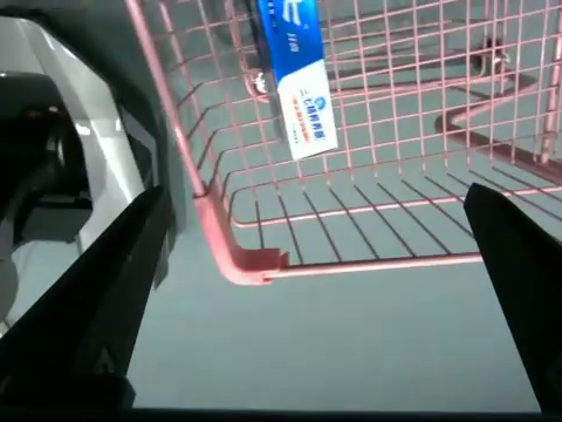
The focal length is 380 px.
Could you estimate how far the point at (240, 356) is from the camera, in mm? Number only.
1330
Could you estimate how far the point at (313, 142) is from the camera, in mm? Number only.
308
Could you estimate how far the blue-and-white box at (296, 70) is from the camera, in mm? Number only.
279
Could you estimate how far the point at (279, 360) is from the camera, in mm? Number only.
1354
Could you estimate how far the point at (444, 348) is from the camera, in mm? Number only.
1375
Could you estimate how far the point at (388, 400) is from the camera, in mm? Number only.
1517
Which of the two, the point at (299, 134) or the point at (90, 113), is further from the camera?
point at (90, 113)
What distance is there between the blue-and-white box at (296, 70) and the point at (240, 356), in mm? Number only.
1224
